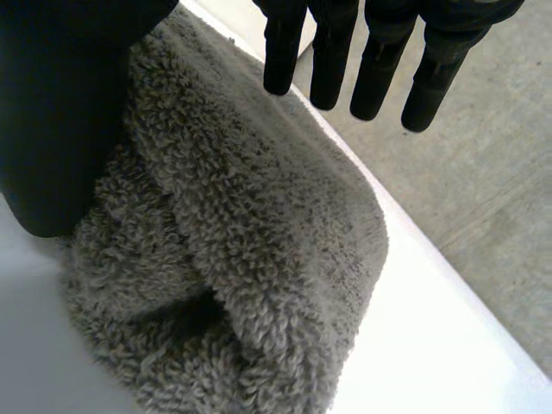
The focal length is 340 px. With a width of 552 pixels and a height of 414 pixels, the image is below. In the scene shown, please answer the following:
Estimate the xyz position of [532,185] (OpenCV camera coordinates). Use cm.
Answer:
(41.2, -3.1, 53.4)

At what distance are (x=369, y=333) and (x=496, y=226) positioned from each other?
47.8 centimetres

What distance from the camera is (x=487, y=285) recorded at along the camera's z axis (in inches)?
21.64

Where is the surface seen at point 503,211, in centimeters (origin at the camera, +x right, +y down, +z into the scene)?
(37.7, 1.2, 55.2)

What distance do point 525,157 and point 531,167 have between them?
0.76 inches

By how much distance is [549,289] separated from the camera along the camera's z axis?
1.642ft

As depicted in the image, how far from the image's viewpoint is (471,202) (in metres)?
0.584

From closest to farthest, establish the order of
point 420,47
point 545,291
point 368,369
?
point 368,369
point 545,291
point 420,47

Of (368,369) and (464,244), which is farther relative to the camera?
(464,244)

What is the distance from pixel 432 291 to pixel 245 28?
64.7 centimetres

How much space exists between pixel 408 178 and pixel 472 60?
0.785 ft

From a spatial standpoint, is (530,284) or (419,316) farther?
(530,284)

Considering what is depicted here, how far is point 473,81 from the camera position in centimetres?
61.1

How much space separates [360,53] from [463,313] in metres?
0.603

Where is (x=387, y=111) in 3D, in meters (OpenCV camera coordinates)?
(0.239, -0.193, 0.706)

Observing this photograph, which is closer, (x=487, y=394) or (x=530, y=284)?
(x=487, y=394)

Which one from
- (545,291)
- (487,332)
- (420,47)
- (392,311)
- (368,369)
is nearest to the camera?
(368,369)

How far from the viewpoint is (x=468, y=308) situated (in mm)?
430

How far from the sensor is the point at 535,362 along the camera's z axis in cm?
49.5

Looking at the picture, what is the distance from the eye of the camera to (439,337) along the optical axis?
268 mm

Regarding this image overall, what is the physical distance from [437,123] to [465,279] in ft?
0.948

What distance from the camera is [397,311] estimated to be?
0.245 m

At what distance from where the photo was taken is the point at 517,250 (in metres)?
0.532
